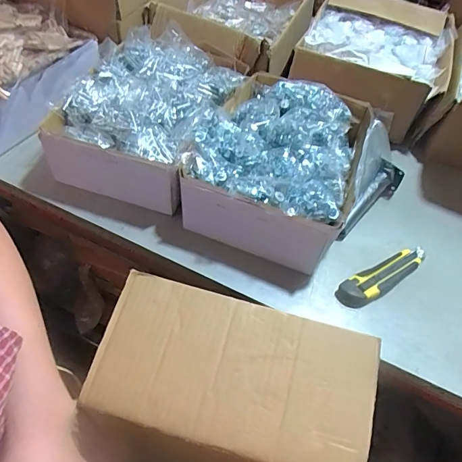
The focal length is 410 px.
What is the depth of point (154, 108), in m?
0.604
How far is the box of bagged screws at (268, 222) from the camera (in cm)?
62.0
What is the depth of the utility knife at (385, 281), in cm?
57.4
